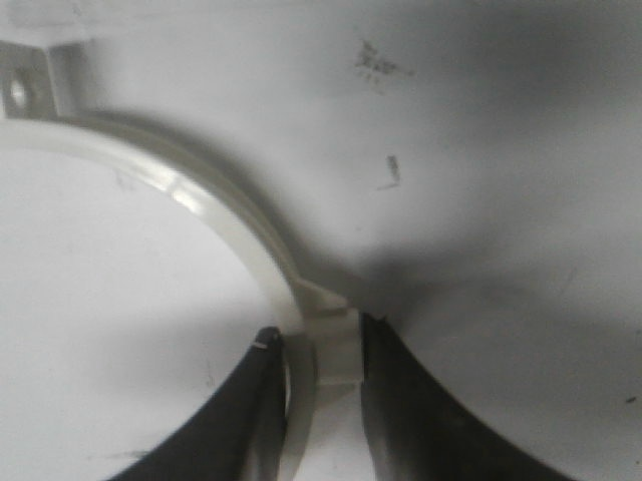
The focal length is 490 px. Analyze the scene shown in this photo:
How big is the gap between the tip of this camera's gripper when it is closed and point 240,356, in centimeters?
2.9

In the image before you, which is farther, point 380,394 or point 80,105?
point 80,105

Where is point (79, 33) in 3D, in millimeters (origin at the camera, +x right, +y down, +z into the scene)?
(-56, -46, 117)

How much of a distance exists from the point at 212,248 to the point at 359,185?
0.134ft

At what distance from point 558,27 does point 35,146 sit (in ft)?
0.383

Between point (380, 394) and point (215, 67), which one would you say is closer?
point (380, 394)

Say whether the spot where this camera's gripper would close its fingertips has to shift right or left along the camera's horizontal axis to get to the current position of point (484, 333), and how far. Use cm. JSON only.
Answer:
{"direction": "right", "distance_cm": 4.0}

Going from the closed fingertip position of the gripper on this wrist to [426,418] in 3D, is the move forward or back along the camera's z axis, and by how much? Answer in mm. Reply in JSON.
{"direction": "back", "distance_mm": 42}

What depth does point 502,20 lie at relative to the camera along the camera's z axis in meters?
0.110

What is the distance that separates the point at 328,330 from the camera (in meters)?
0.115

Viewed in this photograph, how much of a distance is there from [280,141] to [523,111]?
57 mm

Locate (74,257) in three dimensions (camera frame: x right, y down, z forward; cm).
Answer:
(-6.4, 0.7, 13.0)

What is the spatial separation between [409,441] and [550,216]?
73 millimetres

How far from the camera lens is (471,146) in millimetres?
117

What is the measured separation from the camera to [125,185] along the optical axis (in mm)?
125

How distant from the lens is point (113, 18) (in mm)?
116

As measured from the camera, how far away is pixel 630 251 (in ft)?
0.394

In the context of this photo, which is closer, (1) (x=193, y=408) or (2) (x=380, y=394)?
(2) (x=380, y=394)

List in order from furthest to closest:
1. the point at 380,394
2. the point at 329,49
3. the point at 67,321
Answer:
the point at 67,321 → the point at 329,49 → the point at 380,394

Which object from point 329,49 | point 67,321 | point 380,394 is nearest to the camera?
point 380,394

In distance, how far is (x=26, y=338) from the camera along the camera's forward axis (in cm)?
13.7

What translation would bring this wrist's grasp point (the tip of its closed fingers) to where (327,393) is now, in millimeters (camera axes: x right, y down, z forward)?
(0, 12, 17)

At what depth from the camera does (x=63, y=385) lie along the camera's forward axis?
0.140m

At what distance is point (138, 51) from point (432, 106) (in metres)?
0.070

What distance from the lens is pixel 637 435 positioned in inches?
5.17

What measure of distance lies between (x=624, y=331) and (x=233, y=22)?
121mm

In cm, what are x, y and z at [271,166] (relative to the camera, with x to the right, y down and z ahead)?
(-1.1, -1.5, 12.1)
